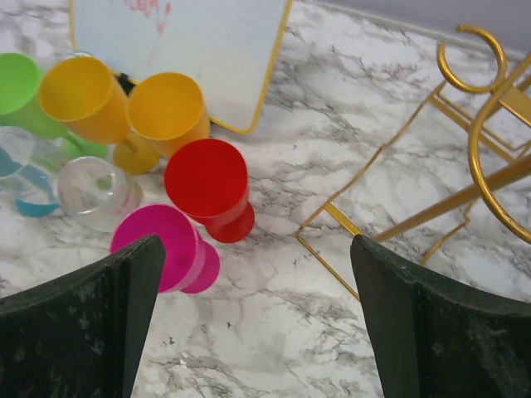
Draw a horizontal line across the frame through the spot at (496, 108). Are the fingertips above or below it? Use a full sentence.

The fingertips appear below the spot at (496, 108) in the frame.

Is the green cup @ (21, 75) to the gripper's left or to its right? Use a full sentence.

To grasp the green cup @ (21, 75), the jaws have to slide left.

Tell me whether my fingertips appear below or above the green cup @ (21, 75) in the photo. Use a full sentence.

The fingertips appear below the green cup @ (21, 75) in the photo.

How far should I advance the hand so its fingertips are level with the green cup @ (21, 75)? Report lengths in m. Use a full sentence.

In the pointing direction, the distance still to close between the jaws and the green cup @ (21, 75) is 0.288 m.

